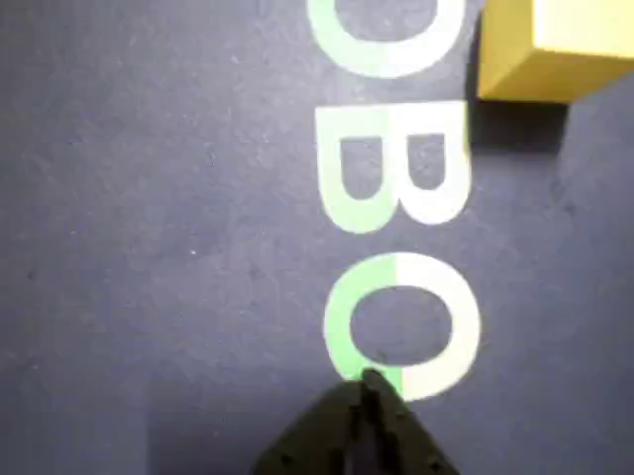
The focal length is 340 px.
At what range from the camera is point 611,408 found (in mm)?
86

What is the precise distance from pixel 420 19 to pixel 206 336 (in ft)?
0.314

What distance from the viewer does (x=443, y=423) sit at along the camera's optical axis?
3.44 inches

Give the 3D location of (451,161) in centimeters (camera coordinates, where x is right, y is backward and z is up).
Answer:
(3.4, -8.5, 2.0)

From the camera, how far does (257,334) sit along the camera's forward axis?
8.8cm

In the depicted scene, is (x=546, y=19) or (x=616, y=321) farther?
(x=616, y=321)

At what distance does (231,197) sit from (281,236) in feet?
0.053

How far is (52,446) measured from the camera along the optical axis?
0.091 metres

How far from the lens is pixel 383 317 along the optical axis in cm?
8.7

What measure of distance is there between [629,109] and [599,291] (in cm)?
4.6

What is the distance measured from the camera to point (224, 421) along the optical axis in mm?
89

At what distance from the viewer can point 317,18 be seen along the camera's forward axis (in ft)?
0.280

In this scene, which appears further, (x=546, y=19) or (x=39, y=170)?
(x=39, y=170)

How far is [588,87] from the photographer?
75mm

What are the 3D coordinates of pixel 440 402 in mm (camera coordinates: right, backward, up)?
(32, -87, -40)

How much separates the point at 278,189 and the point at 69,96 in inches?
2.31

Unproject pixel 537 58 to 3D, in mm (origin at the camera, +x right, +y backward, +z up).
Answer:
(43, -66, 35)

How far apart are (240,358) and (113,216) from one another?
0.049 metres

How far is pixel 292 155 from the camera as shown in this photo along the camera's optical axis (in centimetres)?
8.6

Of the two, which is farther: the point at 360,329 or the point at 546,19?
the point at 360,329

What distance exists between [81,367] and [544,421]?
0.392 feet
